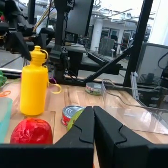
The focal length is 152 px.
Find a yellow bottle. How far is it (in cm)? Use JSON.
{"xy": [34, 86], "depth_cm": 40.9}
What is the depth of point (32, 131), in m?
0.277
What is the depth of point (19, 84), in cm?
66.9
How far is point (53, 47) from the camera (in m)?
0.701
